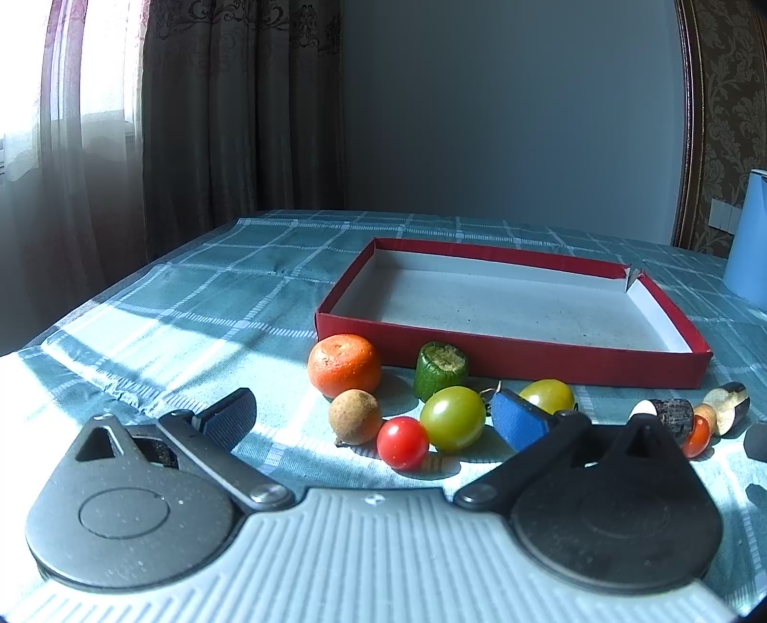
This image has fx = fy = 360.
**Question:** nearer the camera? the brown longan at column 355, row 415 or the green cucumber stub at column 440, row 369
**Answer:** The brown longan.

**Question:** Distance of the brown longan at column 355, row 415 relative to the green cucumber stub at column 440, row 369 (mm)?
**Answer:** Approximately 59 millimetres.

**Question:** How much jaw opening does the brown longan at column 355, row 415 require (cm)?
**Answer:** Approximately 2.7 centimetres.

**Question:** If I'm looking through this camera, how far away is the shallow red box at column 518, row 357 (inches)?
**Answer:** Approximately 8.5 inches.

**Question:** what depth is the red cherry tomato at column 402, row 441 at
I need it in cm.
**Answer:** Approximately 15.7 centimetres.

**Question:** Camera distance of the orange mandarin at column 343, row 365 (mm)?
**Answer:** Approximately 202 millimetres.

